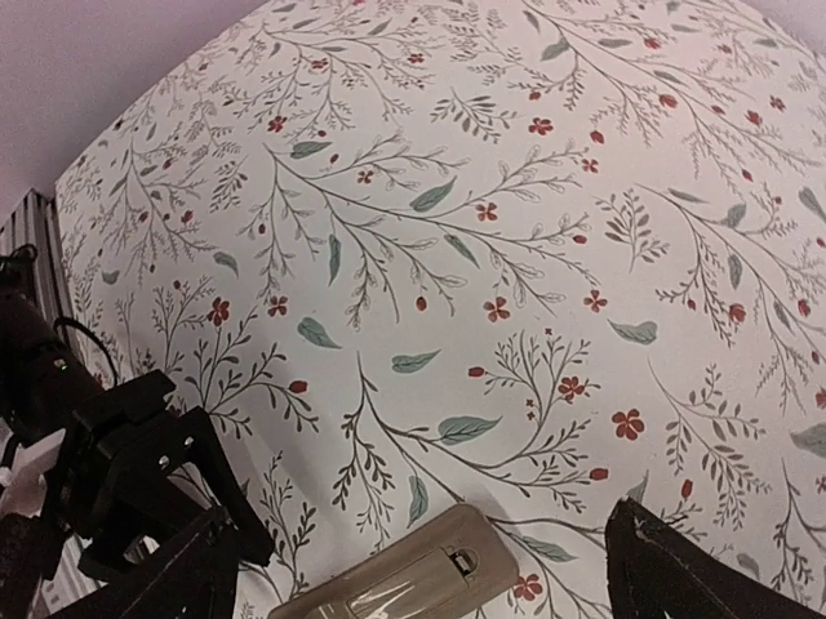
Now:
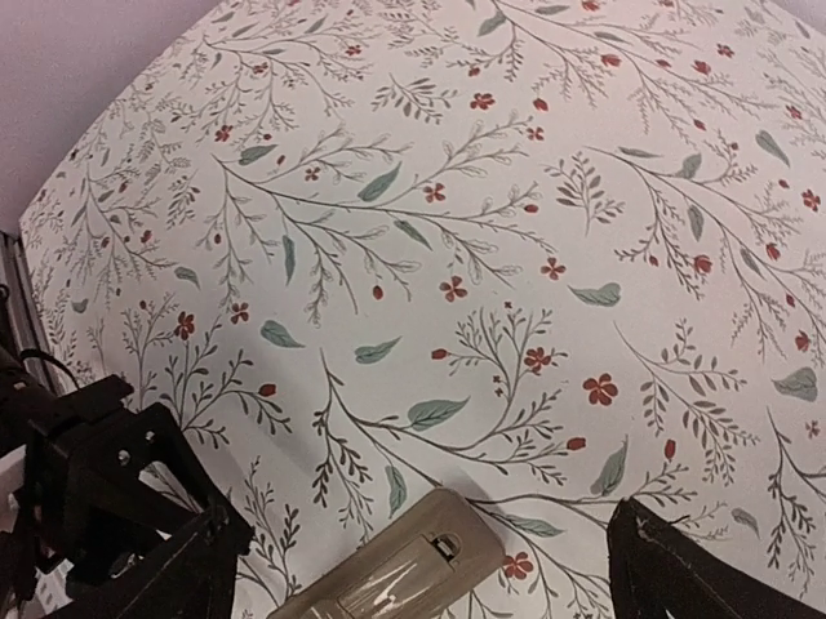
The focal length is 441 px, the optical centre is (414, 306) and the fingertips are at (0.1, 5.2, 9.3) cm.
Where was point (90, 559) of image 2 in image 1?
[107, 538]
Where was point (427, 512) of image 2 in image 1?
[448, 526]
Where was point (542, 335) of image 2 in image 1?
[578, 365]
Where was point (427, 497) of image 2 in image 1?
[449, 511]
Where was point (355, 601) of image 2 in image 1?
[365, 606]
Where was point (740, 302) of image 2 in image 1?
[768, 353]
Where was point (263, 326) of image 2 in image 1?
[301, 323]
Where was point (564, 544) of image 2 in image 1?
[575, 571]
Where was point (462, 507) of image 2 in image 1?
[483, 524]
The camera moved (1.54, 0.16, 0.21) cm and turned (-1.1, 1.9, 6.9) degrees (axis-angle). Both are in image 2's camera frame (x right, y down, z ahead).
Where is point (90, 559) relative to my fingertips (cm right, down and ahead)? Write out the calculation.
Same point in image 1: (107, 538)
Lens distortion: too large to triangulate
Depth ≈ 14.9 cm
Right of the camera ≈ -15.8 cm
Down from the camera ≈ 12.3 cm
From the fingertips = (right, down, depth) − fingertips = (-15.8, 12.3, 14.9) − (0.1, 5.2, 9.3) = (-15.9, 7.1, 5.6) cm
Between the fingers? no
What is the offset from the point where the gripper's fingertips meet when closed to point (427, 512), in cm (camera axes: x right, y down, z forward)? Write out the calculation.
Same point in image 1: (448, 526)
Lens distortion: too large to triangulate
Depth ≈ 18.4 cm
Right of the camera ≈ 0.6 cm
Down from the camera ≈ 9.3 cm
From the fingertips = (right, down, depth) − fingertips = (0.6, 9.3, 18.4) − (0.1, 5.2, 9.3) = (0.5, 4.1, 9.1) cm
Between the fingers? no
